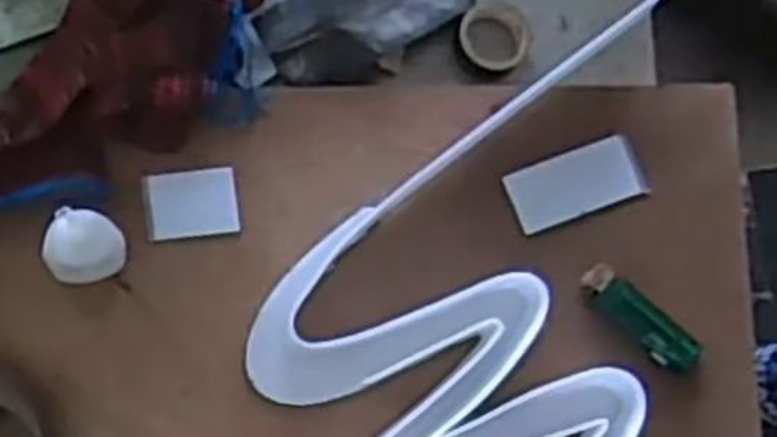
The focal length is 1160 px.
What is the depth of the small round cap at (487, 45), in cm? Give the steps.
Edge pixels: (453, 40), (531, 40)
Physical size ≈ 4.9 cm
Size in the image = 531 - 453 = 78 px
Distance from the camera = focal length × physical size / size in the image = 1160 × 4.9 / 78 = 72.9 cm
